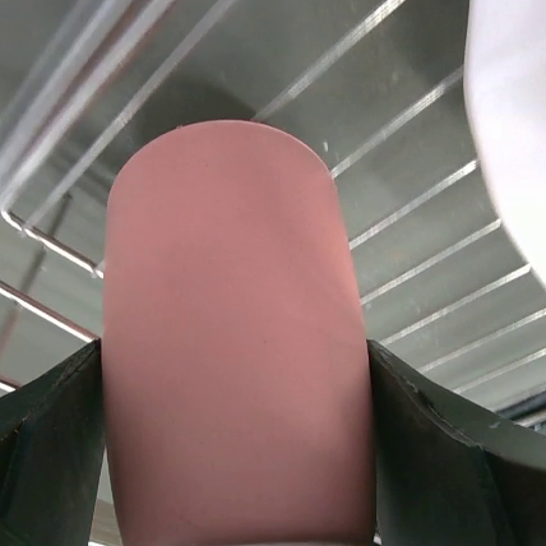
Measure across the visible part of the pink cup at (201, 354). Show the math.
Real size ≈ 6.4 cm
Endpoints: (104, 361), (365, 344)
Size in the image = √((365 - 104)² + (361 - 344)²) = 262 px
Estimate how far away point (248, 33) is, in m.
0.156
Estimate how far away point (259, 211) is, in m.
0.123
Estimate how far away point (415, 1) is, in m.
0.149
